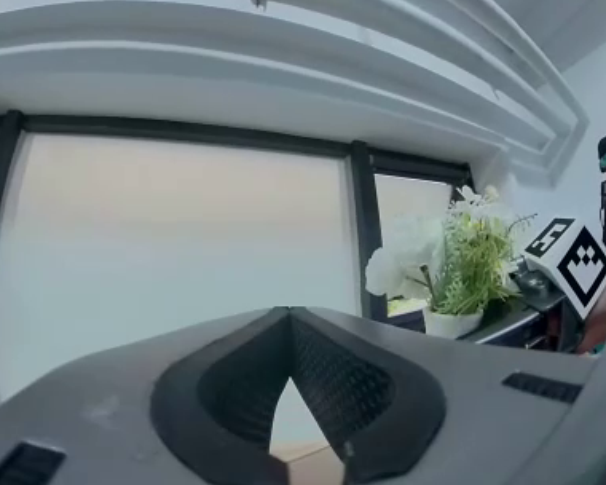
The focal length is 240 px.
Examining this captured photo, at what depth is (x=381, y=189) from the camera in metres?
1.231

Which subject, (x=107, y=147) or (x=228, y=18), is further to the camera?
(x=107, y=147)

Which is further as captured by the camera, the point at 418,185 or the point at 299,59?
the point at 418,185

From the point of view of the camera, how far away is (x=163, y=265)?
803mm

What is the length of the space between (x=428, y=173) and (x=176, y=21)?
1447 mm

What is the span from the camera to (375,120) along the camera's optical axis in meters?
0.911

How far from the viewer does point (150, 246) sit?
79.0 cm

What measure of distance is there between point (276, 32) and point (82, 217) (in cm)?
100.5

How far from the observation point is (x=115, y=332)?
2.357ft

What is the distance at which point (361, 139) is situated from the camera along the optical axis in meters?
1.073

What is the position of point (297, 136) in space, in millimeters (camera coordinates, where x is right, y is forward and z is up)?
(-20, 1013, 475)

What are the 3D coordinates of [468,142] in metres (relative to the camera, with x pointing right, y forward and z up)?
(0.921, 1.121, 0.504)

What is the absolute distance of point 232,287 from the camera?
2.930 ft

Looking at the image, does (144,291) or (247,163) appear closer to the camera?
(144,291)

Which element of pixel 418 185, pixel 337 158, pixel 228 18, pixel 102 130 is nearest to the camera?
pixel 228 18

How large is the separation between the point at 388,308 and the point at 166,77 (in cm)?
124.4

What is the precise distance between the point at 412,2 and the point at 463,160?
1.086 m

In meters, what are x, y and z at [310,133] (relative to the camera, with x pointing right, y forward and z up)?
(0.038, 0.998, 0.483)

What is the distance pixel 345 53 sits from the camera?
767mm

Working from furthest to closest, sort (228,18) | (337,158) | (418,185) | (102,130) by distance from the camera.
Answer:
(418,185), (337,158), (102,130), (228,18)

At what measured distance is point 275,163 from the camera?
3.296 ft

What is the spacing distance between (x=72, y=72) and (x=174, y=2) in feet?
1.353

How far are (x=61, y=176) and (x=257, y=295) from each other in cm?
92.2
